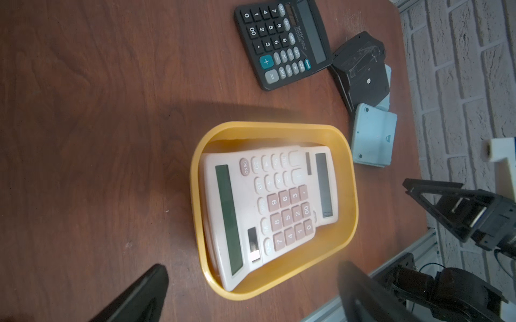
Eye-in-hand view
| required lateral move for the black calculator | Right |
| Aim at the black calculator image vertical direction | Up |
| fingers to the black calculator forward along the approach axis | 27.8 cm |
